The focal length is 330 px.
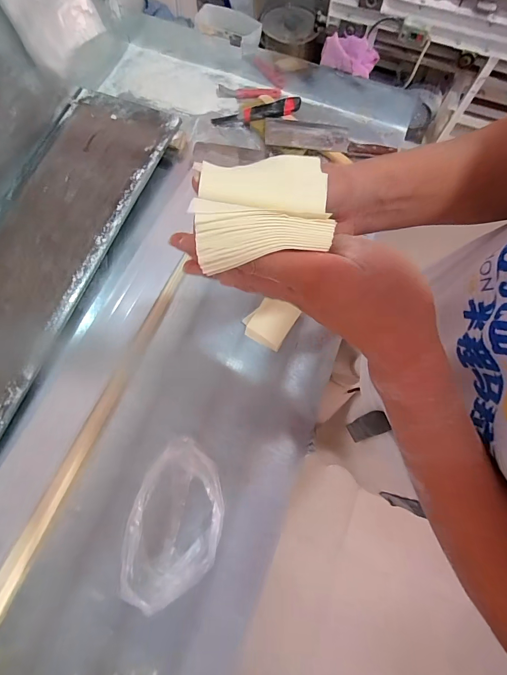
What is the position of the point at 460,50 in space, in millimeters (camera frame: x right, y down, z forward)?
(859, -1196, 1287)

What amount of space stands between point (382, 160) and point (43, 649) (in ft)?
2.713

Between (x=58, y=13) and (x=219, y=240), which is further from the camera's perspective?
(x=58, y=13)

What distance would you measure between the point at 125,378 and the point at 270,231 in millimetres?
544

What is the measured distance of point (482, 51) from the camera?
1.263 m

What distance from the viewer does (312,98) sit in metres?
0.874

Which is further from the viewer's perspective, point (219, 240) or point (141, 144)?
point (141, 144)

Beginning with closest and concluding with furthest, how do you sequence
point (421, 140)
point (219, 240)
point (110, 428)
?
point (219, 240)
point (110, 428)
point (421, 140)

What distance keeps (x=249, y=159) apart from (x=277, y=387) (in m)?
0.566

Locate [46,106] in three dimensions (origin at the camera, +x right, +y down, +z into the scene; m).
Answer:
(-0.514, -0.574, 0.769)

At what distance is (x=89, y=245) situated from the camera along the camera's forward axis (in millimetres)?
698

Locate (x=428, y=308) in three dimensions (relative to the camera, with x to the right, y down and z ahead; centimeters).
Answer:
(11.1, -1.9, 21.0)

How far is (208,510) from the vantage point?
605 mm

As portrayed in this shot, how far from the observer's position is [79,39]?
69.1cm

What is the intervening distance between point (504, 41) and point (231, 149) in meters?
1.298

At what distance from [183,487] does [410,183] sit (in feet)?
1.904

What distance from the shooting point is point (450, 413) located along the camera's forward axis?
0.760 ft

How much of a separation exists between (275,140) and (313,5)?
2004mm

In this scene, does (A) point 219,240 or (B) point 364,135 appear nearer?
(A) point 219,240

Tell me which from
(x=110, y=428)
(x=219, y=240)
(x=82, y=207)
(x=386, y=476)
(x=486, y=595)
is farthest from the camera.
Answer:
(x=82, y=207)

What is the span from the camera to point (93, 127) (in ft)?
2.493

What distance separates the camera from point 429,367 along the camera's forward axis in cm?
22.1

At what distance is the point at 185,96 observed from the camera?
0.847m
